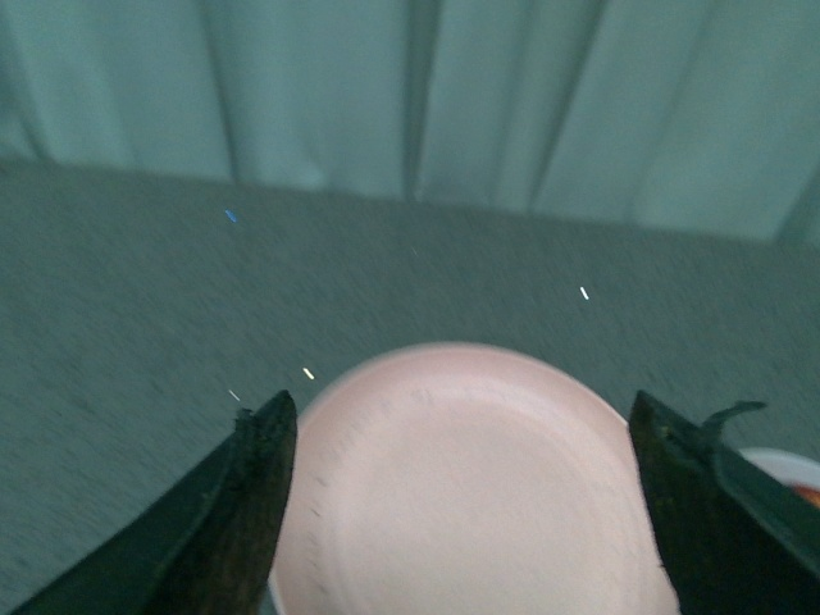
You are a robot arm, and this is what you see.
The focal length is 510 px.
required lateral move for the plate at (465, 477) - Right
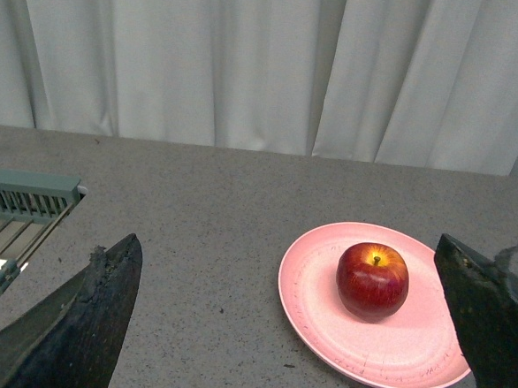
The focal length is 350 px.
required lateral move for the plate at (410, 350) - Right
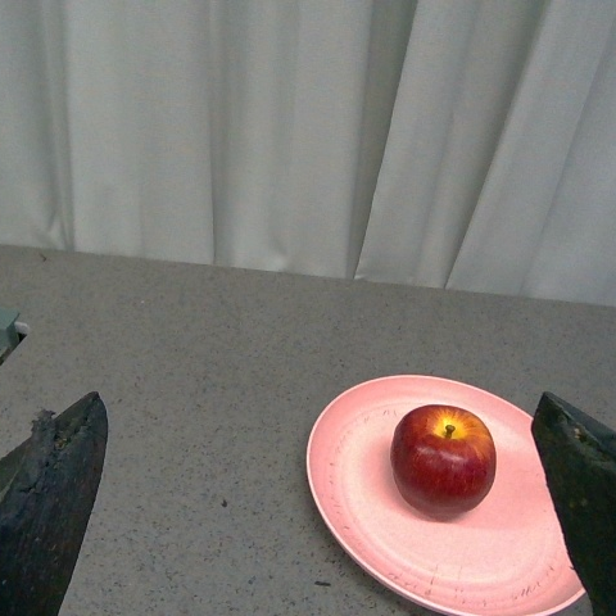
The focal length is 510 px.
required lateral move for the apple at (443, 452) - Right
